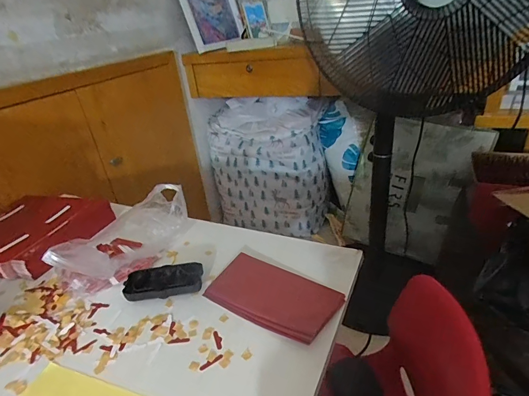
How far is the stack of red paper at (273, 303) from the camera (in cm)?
47.3
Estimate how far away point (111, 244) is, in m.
0.500
